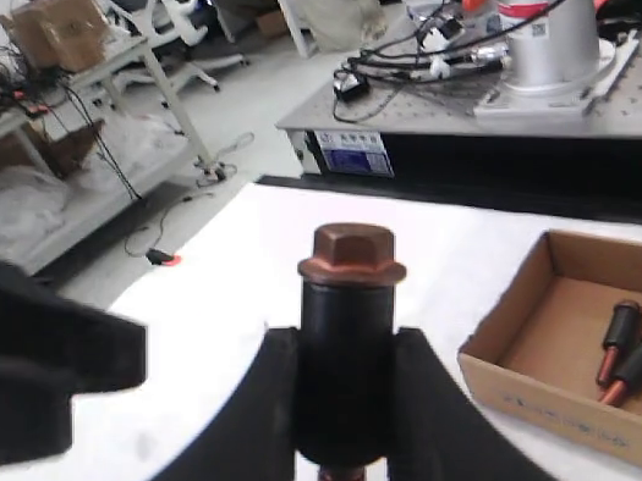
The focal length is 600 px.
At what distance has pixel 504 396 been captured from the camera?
0.410m

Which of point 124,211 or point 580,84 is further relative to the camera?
point 124,211

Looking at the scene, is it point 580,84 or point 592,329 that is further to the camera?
point 580,84

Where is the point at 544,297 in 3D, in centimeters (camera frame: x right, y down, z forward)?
(18.8, 4.8, 49.8)

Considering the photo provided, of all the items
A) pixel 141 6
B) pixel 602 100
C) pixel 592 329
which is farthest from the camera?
pixel 141 6

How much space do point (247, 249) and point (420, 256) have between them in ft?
0.773

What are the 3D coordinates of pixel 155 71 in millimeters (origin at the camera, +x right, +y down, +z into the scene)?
(-735, -756, 2657)

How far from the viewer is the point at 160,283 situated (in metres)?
0.756

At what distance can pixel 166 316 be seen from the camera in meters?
0.693

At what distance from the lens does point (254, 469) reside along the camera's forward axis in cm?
7.4

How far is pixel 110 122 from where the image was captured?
286.3 centimetres

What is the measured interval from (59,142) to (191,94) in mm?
1396

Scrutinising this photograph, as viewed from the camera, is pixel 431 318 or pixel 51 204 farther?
pixel 51 204

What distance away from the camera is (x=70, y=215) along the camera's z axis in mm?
2640

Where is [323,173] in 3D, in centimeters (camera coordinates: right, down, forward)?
(0.4, -10.1, 89.0)

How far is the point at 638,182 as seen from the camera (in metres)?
0.571

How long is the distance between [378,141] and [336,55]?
3.016 meters

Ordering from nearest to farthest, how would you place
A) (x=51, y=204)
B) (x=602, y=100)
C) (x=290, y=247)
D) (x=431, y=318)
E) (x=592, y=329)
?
(x=592, y=329) → (x=431, y=318) → (x=602, y=100) → (x=290, y=247) → (x=51, y=204)

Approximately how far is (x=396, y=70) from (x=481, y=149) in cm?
23.7

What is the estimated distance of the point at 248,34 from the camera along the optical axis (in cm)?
463.9

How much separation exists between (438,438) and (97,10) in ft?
9.312

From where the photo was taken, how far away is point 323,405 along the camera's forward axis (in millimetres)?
105

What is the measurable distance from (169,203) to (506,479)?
2868 mm
